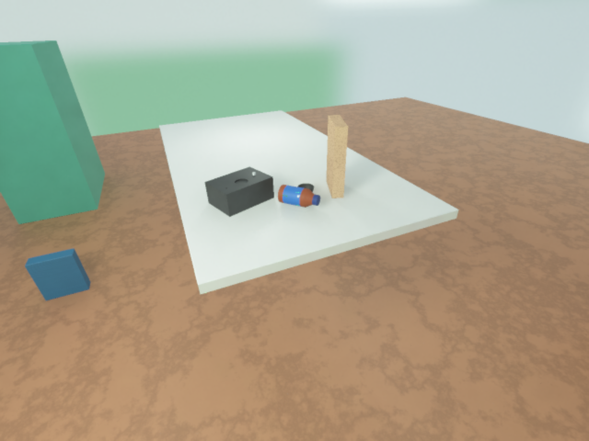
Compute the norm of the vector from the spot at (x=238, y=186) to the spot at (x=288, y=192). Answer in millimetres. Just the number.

136

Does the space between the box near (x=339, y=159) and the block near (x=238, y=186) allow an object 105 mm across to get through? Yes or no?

yes

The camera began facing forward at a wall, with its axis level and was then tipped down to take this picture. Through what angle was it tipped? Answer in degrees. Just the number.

32

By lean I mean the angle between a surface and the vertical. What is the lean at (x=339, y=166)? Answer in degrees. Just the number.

0

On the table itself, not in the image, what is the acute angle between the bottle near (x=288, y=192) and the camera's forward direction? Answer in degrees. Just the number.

64

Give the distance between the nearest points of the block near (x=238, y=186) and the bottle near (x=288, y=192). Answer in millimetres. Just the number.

33

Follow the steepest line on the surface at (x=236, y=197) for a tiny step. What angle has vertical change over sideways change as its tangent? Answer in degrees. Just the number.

90

